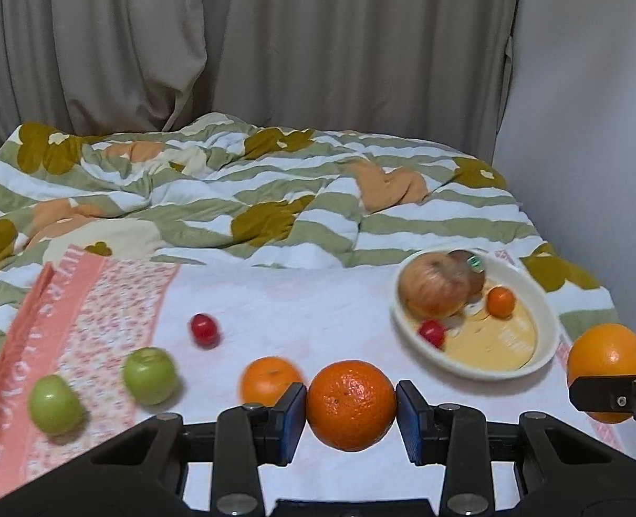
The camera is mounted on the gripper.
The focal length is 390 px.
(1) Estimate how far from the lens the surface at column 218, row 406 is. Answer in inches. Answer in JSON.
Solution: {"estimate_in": 12.8}
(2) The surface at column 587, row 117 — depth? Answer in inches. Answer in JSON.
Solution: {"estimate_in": 33.5}
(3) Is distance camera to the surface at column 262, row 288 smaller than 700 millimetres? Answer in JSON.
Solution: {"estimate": true}
